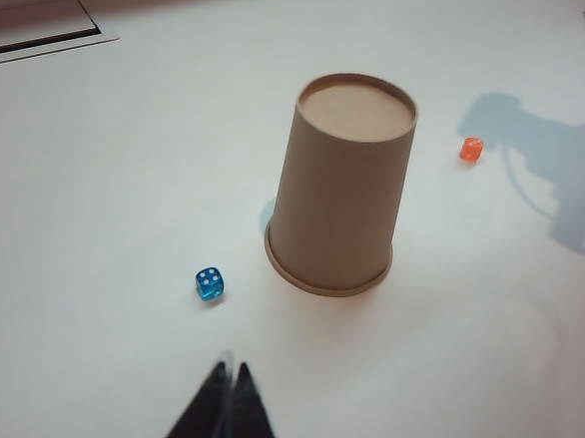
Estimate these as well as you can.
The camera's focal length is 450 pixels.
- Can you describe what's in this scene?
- A brown paper cup stands on a pale surface, with a blue die to its left and an orange die to its right. A shadow falls across the right side, and a dark, blurry pointed shape shows at the bottom edge.
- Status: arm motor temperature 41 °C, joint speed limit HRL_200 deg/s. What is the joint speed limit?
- The joint speed limit is HRL_200 deg/s.
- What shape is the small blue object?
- A cube with rounded corners
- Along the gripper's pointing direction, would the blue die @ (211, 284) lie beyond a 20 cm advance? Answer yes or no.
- No
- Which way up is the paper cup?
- The paper cup is upside down, with its base facing up.
